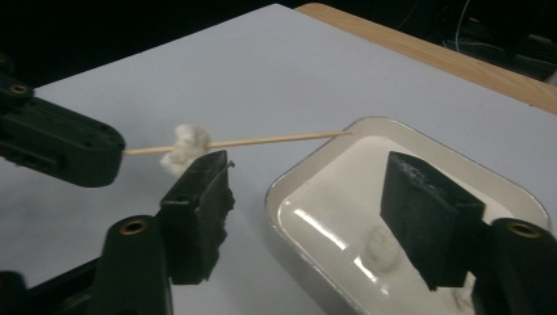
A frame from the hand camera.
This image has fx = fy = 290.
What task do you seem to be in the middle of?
Handling white fluffy pieces with a stick
Between the spot at pixel (250, 230) and the spot at pixel (280, 51), which is nearer the lens?
spot at pixel (250, 230)
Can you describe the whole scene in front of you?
A pale tabletop holds a shallow white tray with a few whitish lumps in it. To the left, another dark gripper holds a thin wooden stick with a white fluffy piece on it. Two dark gripper jaws are in the foreground, and the background is mostly dark with a wooden edge at the upper right.
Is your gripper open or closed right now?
Open
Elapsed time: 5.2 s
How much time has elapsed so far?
The elapsed time is 5.2 seconds.
